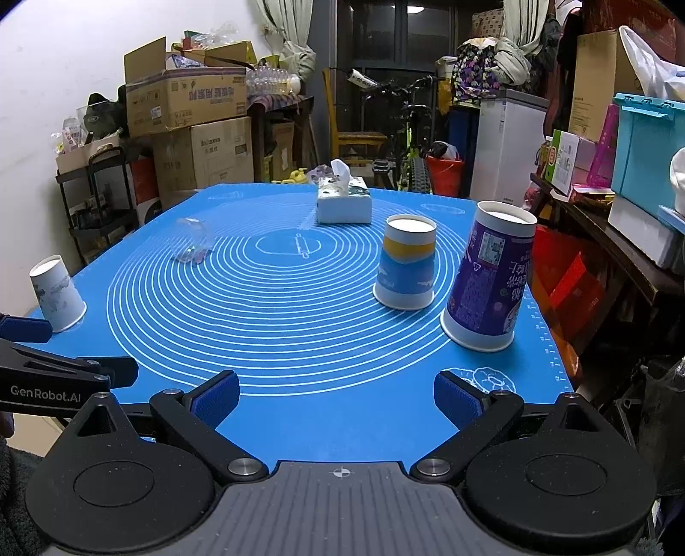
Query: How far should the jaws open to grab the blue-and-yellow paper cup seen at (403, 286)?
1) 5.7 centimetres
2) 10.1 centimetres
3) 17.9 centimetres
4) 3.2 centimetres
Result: 1) 5.7 centimetres
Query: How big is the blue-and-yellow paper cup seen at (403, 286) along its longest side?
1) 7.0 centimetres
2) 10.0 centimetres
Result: 2) 10.0 centimetres
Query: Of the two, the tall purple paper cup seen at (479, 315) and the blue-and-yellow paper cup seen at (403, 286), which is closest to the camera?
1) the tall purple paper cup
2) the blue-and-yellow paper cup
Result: 1) the tall purple paper cup
